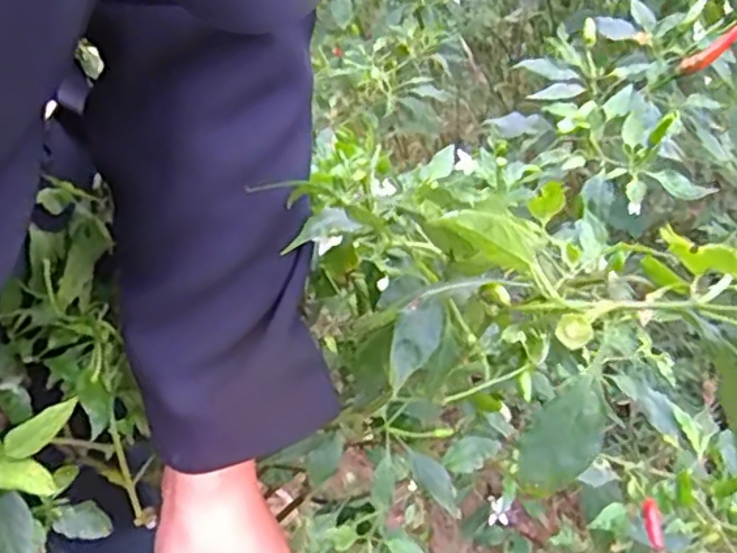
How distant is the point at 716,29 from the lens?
18.98 inches

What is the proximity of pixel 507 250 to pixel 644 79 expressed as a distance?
1.130ft

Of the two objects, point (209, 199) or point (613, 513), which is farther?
point (613, 513)

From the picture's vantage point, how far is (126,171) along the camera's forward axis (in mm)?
314

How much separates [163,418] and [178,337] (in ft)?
0.146

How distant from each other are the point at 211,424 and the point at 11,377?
0.103m

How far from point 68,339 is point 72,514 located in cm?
8.3

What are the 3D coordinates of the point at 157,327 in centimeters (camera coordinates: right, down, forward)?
(-8.9, 2.1, 32.6)

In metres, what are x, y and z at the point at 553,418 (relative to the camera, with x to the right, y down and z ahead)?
(0.043, 0.032, 0.172)

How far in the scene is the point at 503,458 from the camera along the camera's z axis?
1.499ft

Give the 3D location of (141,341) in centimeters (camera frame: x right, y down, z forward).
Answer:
(-9.7, 2.7, 33.3)

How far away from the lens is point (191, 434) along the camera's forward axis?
13.29 inches

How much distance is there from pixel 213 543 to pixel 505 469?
184 mm

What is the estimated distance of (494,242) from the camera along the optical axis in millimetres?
185

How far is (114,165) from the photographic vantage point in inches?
12.46

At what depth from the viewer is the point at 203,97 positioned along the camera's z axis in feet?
0.938

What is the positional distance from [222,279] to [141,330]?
0.047m

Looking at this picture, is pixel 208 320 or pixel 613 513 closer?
pixel 208 320

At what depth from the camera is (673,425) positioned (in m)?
0.430

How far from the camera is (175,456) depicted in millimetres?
354
